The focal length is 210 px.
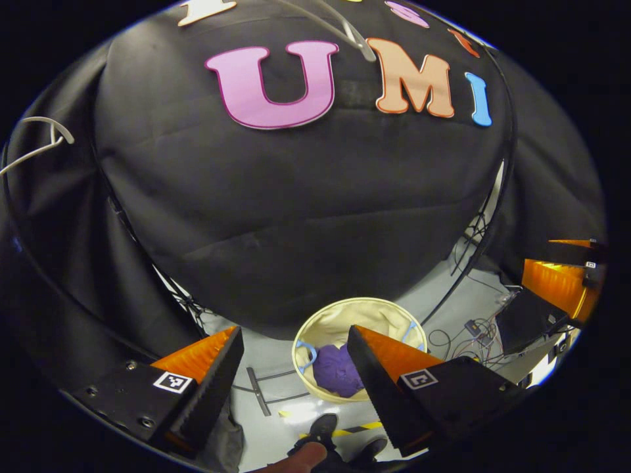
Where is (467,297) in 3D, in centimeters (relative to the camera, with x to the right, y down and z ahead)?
(95.7, 41.8, 100.6)

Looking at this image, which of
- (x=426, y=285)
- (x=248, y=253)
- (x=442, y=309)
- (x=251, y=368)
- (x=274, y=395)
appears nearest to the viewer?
(x=248, y=253)

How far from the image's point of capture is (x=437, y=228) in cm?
76.4

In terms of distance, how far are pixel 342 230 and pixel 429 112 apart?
0.504 m

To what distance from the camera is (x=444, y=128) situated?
47.5 cm

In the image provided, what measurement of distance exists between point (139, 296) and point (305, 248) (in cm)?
55.0

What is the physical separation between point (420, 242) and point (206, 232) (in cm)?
77.3

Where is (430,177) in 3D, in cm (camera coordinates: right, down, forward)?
(37.1, -21.3, 57.5)

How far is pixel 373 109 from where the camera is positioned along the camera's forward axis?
1.406 feet

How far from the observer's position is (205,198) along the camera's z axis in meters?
0.466

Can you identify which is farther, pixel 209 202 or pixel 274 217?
pixel 274 217

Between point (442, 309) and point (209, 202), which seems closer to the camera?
point (209, 202)

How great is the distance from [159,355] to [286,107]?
89.1cm

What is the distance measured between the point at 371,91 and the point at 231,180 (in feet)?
1.431

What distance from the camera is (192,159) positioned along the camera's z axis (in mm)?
396

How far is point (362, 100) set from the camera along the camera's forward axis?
408 mm

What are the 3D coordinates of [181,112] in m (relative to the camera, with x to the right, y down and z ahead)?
(-0.287, -0.320, 0.318)

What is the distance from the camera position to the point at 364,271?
804 mm

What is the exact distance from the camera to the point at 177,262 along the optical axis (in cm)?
54.2

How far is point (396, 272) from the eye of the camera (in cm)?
87.3

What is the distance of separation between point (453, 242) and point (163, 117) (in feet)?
4.065

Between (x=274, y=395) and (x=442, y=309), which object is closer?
(x=274, y=395)

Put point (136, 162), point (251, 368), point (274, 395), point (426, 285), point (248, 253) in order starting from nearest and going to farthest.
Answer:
point (136, 162) → point (248, 253) → point (274, 395) → point (251, 368) → point (426, 285)
